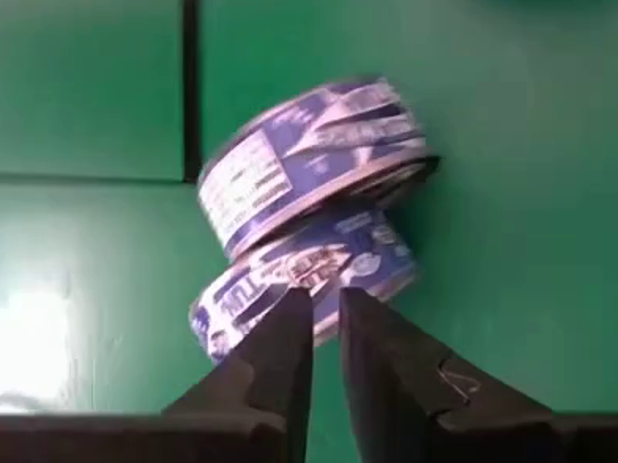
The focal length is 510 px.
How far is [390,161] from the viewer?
151 mm

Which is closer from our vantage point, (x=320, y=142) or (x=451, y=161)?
(x=320, y=142)

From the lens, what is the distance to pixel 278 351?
7.4 cm

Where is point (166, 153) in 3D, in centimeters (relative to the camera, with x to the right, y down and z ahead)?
(-7.4, -4.1, 26.0)

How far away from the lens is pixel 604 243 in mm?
186

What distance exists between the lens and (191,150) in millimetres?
255

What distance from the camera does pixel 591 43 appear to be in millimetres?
185

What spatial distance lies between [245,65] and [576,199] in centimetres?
15.2

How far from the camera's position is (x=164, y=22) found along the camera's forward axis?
0.256 metres

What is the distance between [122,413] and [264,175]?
8.01 inches

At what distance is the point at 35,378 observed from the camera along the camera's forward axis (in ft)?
1.030

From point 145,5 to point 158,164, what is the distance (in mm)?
84

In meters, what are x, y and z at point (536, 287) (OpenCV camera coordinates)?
(0.085, 0.021, 0.196)

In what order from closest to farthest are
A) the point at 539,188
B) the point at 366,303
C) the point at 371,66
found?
1. the point at 366,303
2. the point at 539,188
3. the point at 371,66

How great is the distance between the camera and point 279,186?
150 mm

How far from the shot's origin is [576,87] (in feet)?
0.615

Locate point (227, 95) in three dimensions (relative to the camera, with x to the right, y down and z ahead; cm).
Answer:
(-4.0, -6.6, 24.4)

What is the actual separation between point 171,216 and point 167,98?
0.201 ft

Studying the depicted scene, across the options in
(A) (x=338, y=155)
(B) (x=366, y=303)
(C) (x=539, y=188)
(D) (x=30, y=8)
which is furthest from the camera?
(D) (x=30, y=8)

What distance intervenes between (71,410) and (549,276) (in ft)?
0.896

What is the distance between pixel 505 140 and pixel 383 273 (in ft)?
0.257

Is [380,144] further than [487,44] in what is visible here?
No

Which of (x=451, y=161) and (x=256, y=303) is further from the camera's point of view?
(x=451, y=161)
